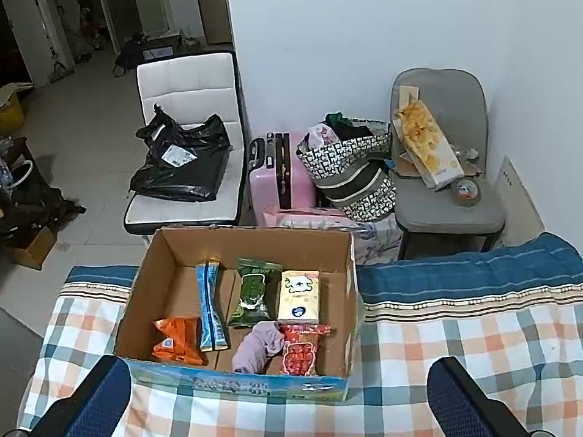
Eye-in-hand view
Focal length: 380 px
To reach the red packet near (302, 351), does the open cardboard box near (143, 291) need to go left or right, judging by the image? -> Right.
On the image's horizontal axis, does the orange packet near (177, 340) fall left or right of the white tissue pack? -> Left.
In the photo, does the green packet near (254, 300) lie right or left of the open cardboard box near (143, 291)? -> Right.
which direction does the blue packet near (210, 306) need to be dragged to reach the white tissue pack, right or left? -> Right.
